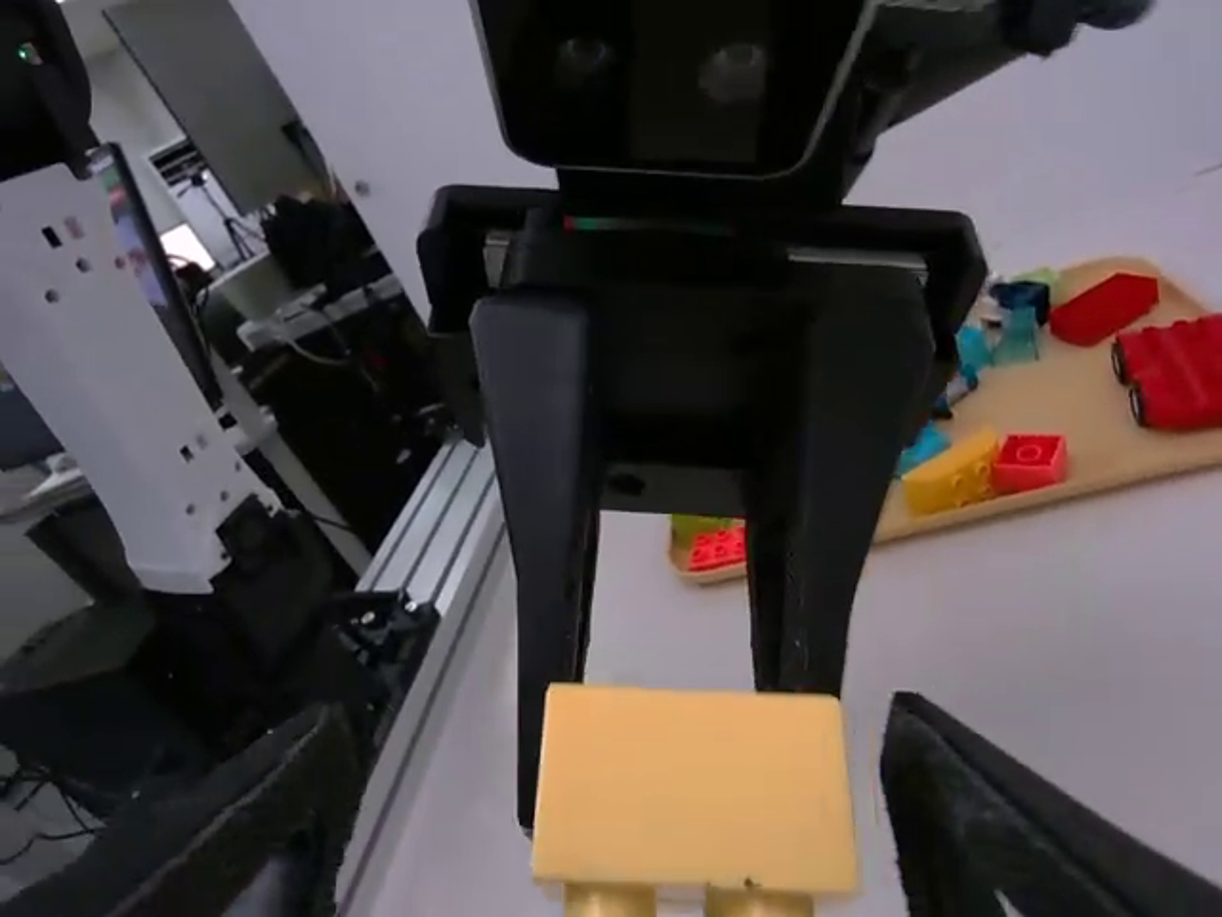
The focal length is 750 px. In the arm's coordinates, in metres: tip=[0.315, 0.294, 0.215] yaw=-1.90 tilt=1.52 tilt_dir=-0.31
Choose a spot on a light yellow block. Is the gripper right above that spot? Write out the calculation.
Light yellow block: pixel (676, 791)
Going straight down, the gripper lands: below the picture
Offset right in the picture ≈ 0.010 m
Offset up in the picture ≈ -0.016 m (measured parallel to the ground, though from here the point appears above the landing spot)
Picture right, in the arm's axes = (cos(yaw), sin(yaw)) = (cos(-1.90), sin(-1.90)) = (-0.323, -0.946)
Picture up, in the arm's axes = (-sin(yaw), cos(yaw)) = (0.946, -0.323)
Move = offset right × picture right + offset up × picture up = 0.010 × (-0.323, -0.946) + (-0.016) × (0.946, -0.323) = (-0.018, -0.004) m
Goal = tip + move = (0.315, 0.294) + (-0.018, -0.004) = (0.297, 0.290) m
Length of the move = √((-0.018)² + (-0.004)²) = 0.018 m
Lined up (within 0.02 m)? 0.018 < 0.02, so yes
